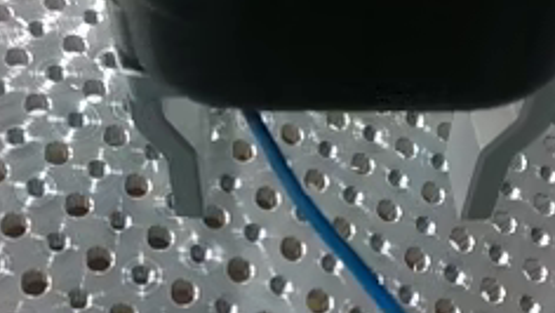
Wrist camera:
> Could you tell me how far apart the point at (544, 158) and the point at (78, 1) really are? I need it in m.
~0.19 metres.
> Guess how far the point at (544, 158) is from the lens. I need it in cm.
~28 centimetres.
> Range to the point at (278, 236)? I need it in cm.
~24 centimetres.
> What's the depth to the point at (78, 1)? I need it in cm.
~27 centimetres.
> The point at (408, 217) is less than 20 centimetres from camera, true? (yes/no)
No.
